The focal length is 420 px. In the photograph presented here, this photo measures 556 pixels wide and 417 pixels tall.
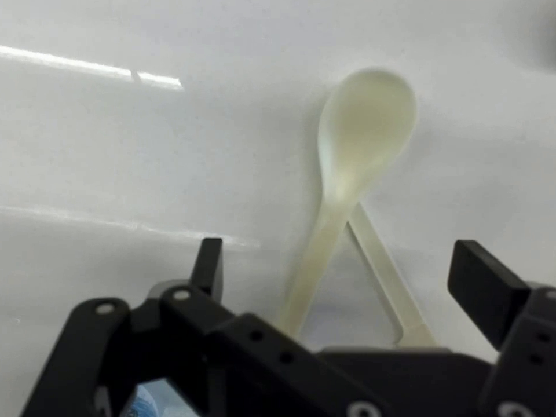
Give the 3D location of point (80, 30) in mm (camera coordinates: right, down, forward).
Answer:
(-73, -66, 154)

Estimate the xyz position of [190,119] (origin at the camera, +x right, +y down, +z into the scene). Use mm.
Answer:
(-35, -35, 167)

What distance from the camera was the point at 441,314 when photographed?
208mm

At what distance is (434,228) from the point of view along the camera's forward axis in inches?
7.53

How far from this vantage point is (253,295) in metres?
0.198

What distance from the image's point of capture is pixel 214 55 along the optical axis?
0.159 meters

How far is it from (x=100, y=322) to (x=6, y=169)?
0.109 metres

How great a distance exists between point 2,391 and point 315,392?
8.31 inches

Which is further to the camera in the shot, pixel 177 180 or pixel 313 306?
pixel 313 306

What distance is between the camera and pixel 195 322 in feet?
0.334

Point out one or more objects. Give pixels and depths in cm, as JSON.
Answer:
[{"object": "white countertop", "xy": [113, 139], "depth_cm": 16.8}, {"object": "off-white plastic spoon", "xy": [369, 118], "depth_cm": 16.9}]

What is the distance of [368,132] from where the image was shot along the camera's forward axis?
0.172 meters

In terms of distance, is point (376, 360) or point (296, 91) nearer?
point (376, 360)

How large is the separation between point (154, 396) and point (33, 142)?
136 millimetres

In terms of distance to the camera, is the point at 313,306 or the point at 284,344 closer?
the point at 284,344

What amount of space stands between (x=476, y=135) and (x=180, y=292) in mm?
135

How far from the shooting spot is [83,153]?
17.0cm

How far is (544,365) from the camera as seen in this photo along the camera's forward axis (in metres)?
0.085
